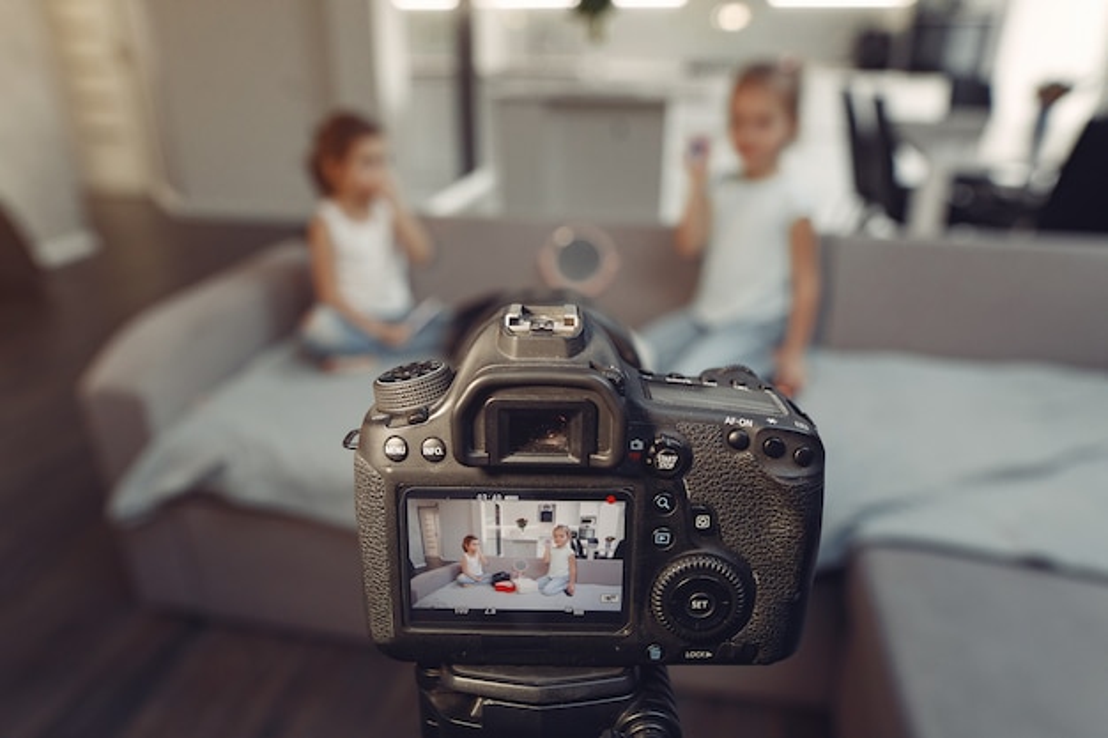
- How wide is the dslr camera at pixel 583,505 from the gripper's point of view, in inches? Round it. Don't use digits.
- Six inches
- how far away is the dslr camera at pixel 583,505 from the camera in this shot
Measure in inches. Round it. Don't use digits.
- Fourteen inches
